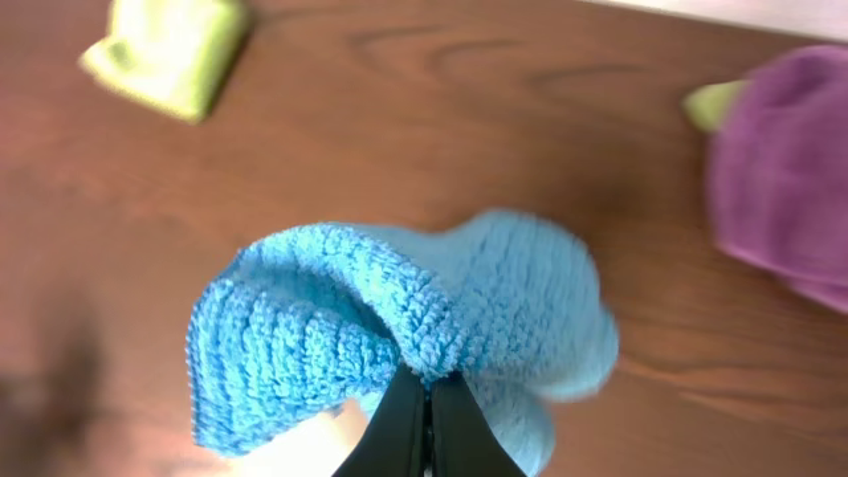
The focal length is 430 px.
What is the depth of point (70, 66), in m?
0.521
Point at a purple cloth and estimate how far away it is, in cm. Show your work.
Location: (778, 167)
Edges: (777, 60), (777, 273)
Span in the image = 273 − 60 = 213 px
Physical span ≈ 16.7 cm
Distance from the camera = focal length × physical span / span in the image = 430 × 16.7 / 213 = 33.7 cm
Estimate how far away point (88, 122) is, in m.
0.498
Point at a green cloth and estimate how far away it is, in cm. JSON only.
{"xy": [708, 104], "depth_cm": 38.3}
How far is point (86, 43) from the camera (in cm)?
52.6
